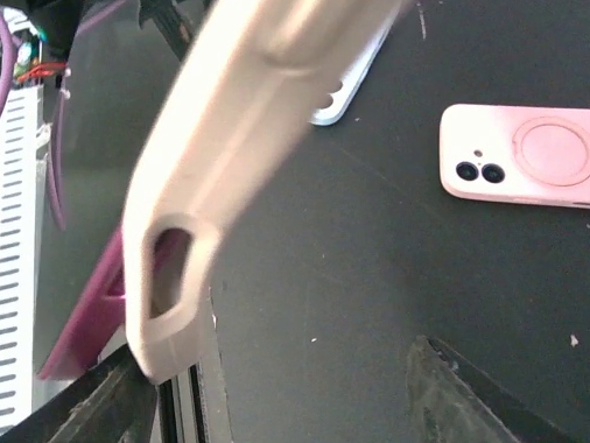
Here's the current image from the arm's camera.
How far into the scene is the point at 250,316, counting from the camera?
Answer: 12.4 inches
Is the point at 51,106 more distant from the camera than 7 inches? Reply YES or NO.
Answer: YES
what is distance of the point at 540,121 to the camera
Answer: 13.3 inches
